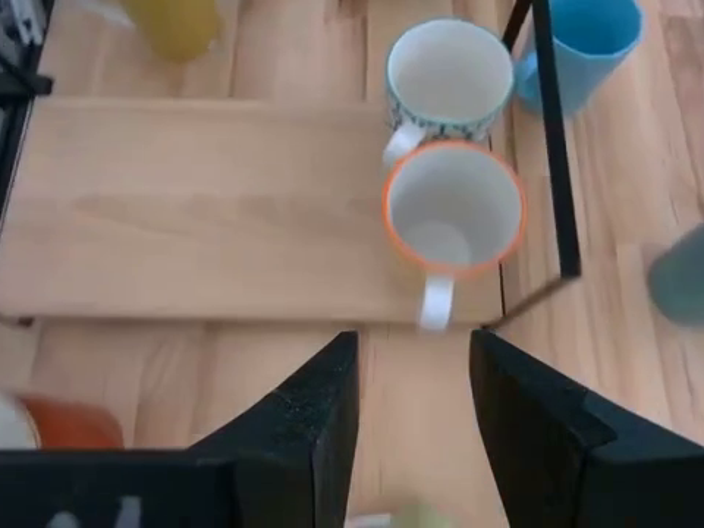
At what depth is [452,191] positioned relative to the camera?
31.3 centimetres

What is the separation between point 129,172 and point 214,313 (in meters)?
0.144

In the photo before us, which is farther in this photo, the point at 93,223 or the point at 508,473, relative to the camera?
the point at 93,223

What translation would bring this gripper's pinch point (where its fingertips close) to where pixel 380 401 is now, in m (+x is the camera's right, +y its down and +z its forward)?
(0.008, 0.093, 0.282)

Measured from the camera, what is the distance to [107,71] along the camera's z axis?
486 mm

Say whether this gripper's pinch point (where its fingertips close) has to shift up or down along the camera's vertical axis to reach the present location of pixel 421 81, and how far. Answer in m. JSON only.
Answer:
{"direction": "up", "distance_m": 0.139}

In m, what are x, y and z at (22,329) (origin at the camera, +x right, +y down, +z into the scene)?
(-0.277, 0.055, 0.412)

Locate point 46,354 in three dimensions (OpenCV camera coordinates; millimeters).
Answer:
(-253, 75, 405)

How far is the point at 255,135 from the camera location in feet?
1.361

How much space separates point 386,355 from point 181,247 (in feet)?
0.619

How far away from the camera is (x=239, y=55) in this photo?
49.1 centimetres

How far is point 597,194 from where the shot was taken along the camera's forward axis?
442 mm

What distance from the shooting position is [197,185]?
15.83 inches

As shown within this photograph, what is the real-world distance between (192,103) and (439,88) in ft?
0.748

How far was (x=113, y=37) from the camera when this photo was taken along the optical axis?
0.497 m

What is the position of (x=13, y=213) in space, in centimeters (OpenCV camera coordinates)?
(-27.3, -4.1, 39.7)

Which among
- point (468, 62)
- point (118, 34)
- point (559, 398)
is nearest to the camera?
point (559, 398)

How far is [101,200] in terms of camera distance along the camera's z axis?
0.400m

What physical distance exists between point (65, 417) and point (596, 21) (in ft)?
1.723

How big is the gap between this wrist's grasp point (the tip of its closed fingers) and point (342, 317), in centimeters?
26.1

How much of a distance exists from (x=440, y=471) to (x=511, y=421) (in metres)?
0.328

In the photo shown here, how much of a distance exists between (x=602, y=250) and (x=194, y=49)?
0.440 meters

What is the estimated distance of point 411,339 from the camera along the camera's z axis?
40.4cm

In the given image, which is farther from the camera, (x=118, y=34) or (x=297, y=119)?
(x=118, y=34)

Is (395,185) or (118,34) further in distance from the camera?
(118,34)

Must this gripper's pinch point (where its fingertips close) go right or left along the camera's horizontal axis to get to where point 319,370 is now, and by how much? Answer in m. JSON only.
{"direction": "left", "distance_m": 0.022}

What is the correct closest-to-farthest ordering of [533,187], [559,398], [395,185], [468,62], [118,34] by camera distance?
1. [559,398]
2. [395,185]
3. [468,62]
4. [533,187]
5. [118,34]
